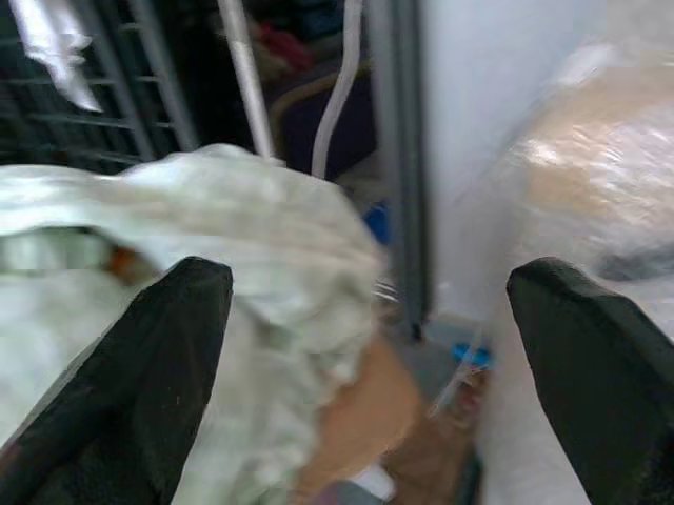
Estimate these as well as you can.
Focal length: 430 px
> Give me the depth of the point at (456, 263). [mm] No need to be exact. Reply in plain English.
Estimated at 914 millimeters.
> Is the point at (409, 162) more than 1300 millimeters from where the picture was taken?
no
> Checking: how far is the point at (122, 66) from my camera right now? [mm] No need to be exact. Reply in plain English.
Estimated at 888 millimeters.
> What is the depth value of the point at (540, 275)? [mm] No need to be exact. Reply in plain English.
Looks like 91 millimeters.
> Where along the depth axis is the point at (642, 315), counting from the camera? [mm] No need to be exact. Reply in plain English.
Roughly 73 millimeters.
